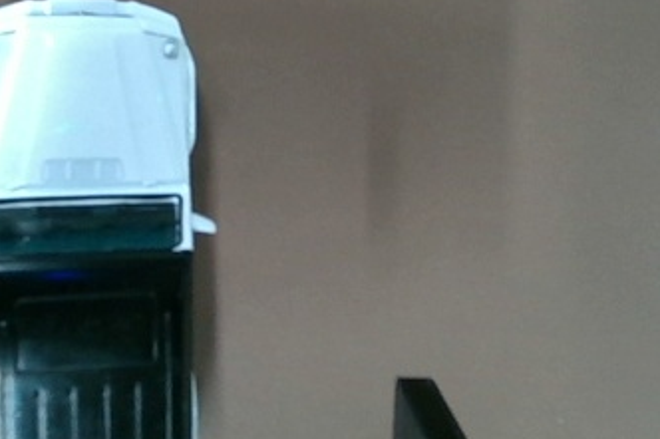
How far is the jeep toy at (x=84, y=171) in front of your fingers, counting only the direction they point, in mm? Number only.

8

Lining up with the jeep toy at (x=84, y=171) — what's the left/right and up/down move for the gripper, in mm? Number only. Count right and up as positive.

[-20, 46]

